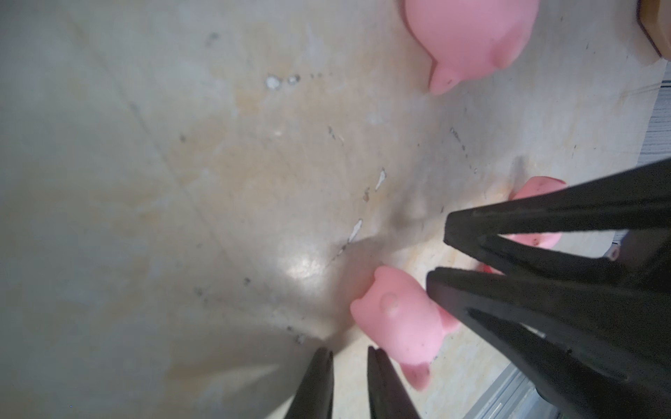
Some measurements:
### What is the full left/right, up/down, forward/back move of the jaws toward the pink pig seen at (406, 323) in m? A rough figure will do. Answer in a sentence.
For the jaws to reach the pink pig seen at (406, 323), they need to travel 0.02 m to the right, 0.02 m up and 0.00 m back.

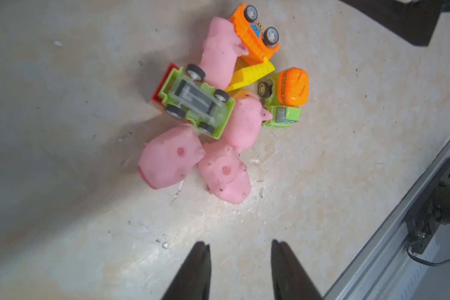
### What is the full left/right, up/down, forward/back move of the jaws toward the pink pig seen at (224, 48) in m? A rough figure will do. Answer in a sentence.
For the jaws to reach the pink pig seen at (224, 48), they need to travel 0.00 m to the left, 0.07 m up and 0.09 m forward.

